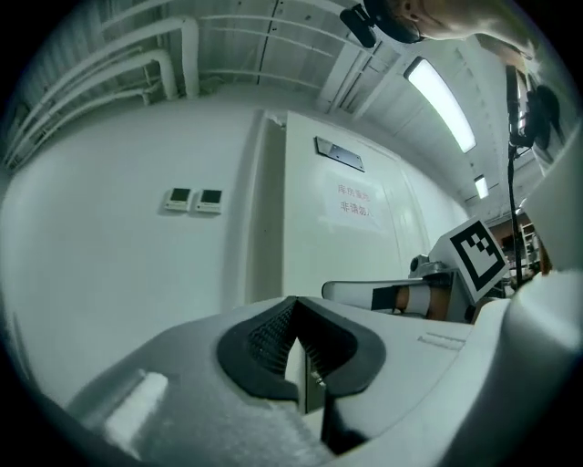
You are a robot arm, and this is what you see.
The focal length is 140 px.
What depth would a depth sensor at the camera report for the spot at pixel (x=359, y=273)? Give it in centimetres.
Answer: about 43.3 centimeters
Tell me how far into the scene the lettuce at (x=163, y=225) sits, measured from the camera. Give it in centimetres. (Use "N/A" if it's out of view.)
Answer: N/A
At what distance from the camera does the door at (x=346, y=247) appear? Give it in centimetres. (Use "N/A" if it's out of view.)
Answer: about 44.0 centimeters
